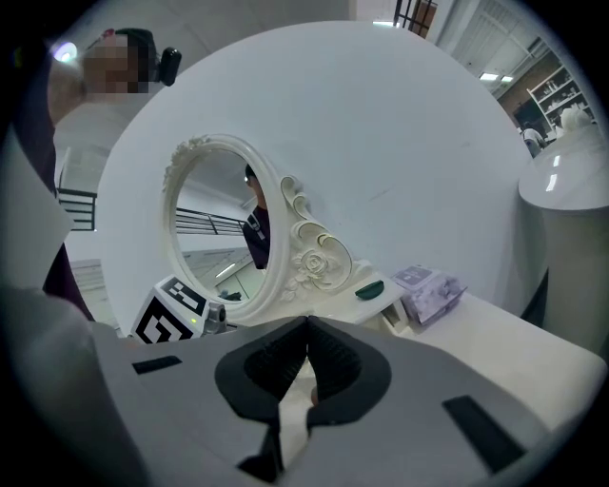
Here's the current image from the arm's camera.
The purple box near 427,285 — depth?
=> 0.207 m
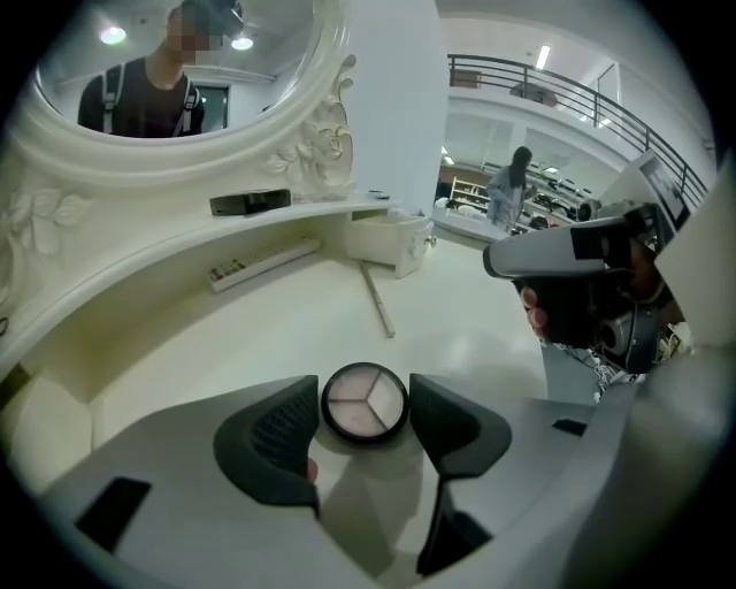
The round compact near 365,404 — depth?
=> 0.084 m
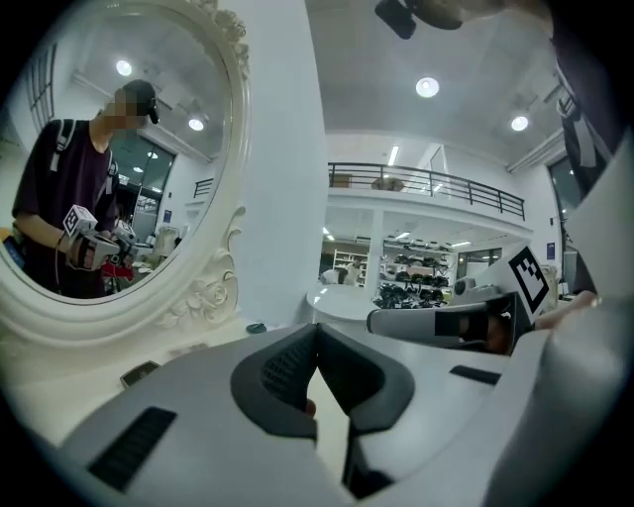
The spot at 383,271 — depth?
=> 3.683 m
